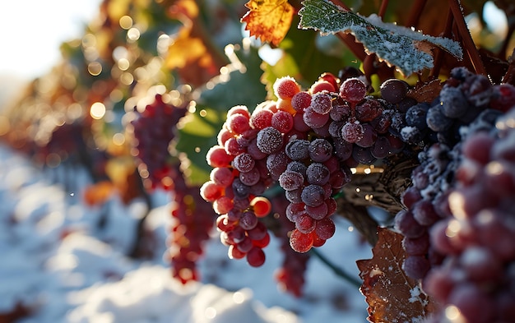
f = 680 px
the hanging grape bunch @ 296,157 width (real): 10.2 centimetres.
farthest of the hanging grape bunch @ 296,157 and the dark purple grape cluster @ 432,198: The hanging grape bunch.
